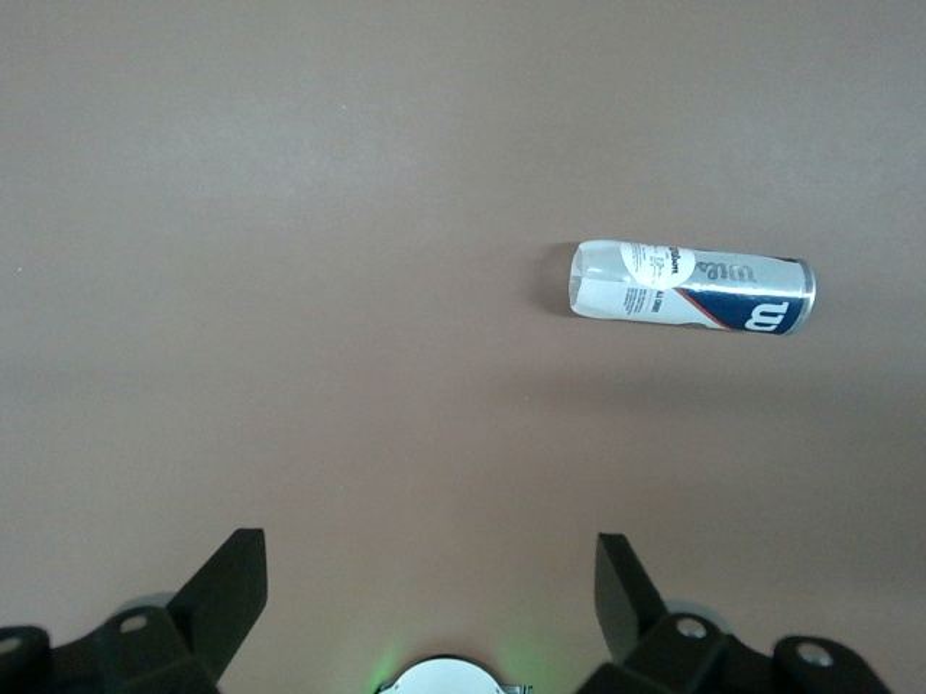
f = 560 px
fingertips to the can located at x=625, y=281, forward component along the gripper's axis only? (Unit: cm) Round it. 36 cm
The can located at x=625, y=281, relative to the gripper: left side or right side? right
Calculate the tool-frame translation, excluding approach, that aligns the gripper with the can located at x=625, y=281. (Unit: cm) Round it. right: 15 cm and up: 10 cm
